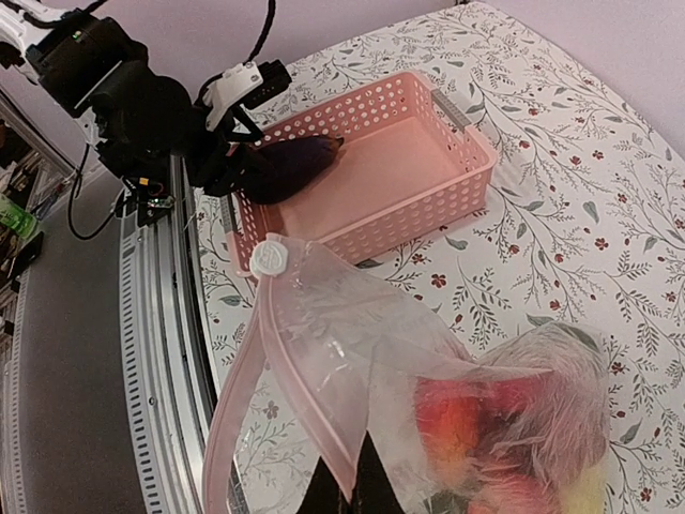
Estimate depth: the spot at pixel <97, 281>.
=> 53.0 cm
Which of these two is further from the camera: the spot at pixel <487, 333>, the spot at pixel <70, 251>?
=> the spot at pixel <70, 251>
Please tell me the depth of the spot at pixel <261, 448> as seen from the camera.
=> 34.2 cm
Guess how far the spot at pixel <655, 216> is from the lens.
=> 33.6 cm
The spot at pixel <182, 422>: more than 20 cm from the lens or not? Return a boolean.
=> true
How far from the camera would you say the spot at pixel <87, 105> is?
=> 24.0 cm
